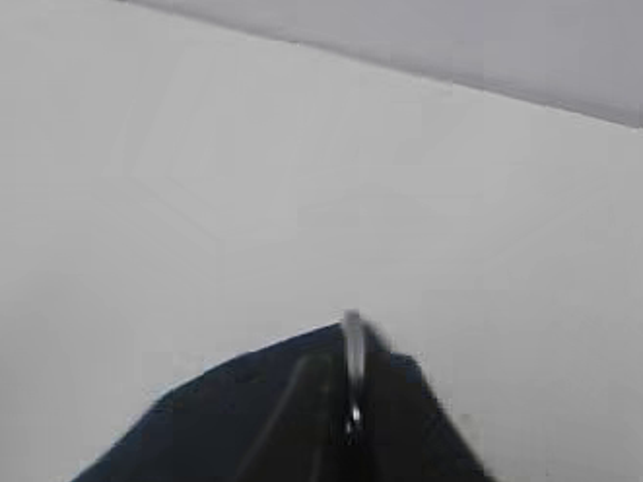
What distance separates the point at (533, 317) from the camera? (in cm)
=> 41.5 centimetres
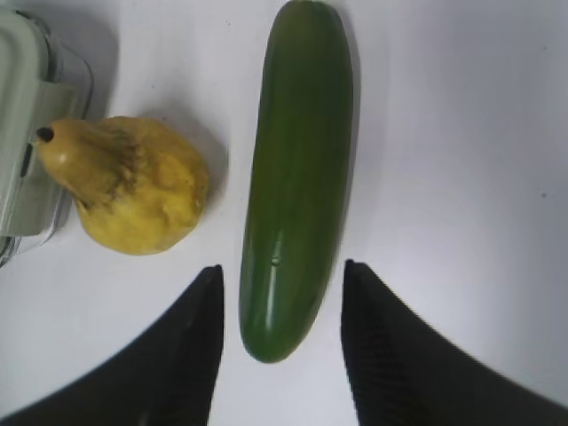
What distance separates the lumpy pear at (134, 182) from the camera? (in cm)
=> 20.0 centimetres
